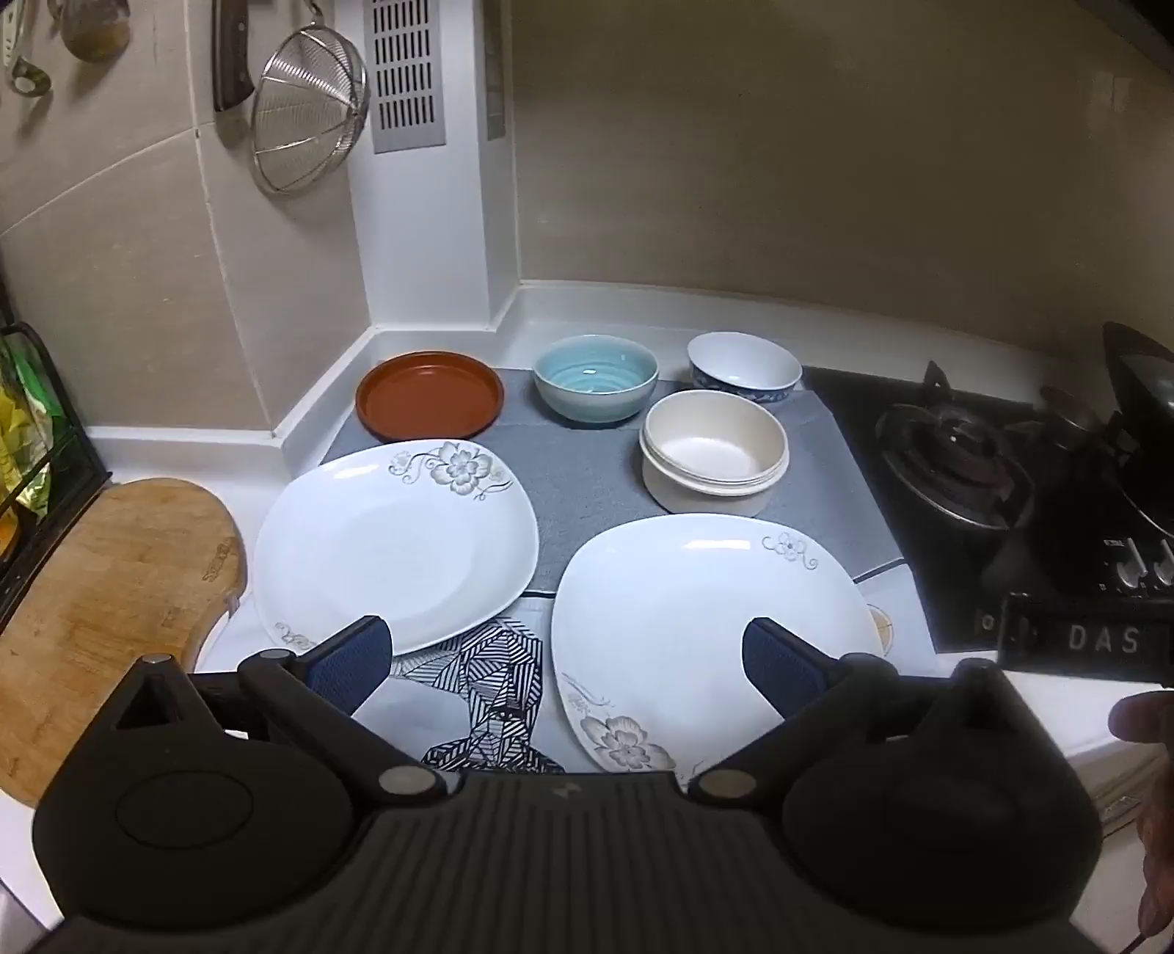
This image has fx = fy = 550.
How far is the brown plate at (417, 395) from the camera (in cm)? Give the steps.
True size: about 14.7 cm
Edges: (355, 397), (504, 393)
Size in pixels = sqrt((504 - 355)^2 + (397 - 393)^2) = 149 px
Depth = focal length * true size / size in pixels = 550 * 14.7 / 149 = 54.3 cm
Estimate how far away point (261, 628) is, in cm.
31.1
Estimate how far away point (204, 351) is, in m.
0.38
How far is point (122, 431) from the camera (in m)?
0.45
